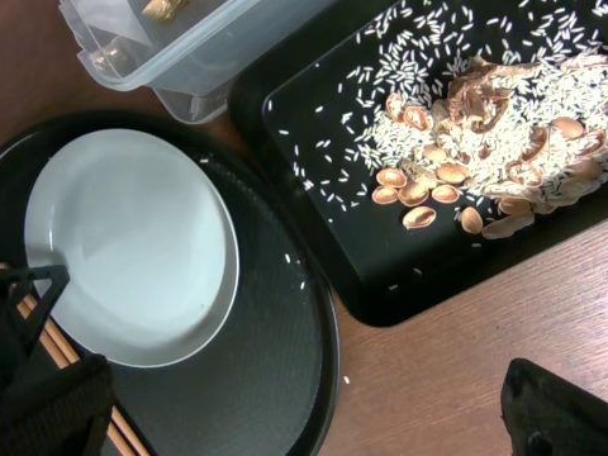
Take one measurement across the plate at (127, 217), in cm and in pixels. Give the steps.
Actual size ≈ 18.8 cm
Edge pixels: (80, 137), (185, 358)
Apparent size = sqrt((185 - 80)^2 + (358 - 137)^2) = 245 px
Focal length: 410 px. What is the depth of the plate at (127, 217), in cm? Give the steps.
Distance = focal length * actual size / apparent size = 410 * 18.8 / 245 = 31.5 cm
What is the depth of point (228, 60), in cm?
26.6
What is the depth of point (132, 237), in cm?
33.5
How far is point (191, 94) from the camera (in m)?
0.295
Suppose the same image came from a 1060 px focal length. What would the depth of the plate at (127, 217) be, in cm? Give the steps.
Distance = focal length * actual size / apparent size = 1060 * 18.8 / 245 = 81.3 cm
